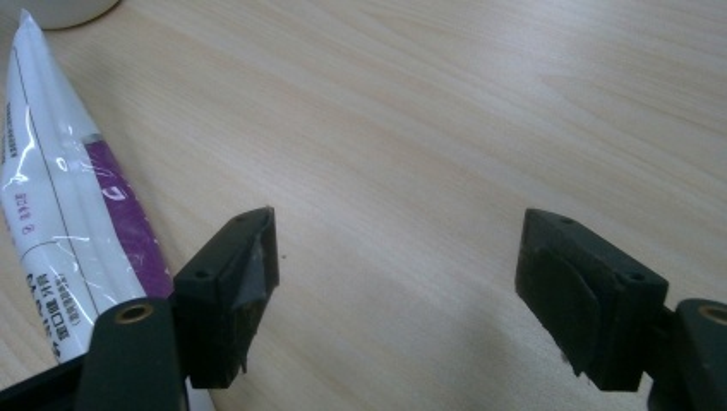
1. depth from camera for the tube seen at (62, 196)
12.6 cm.
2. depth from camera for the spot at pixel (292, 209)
14.6 cm.
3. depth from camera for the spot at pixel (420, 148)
15.5 cm.
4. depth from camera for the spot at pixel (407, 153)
15.4 cm.
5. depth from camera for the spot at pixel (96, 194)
13.2 cm.
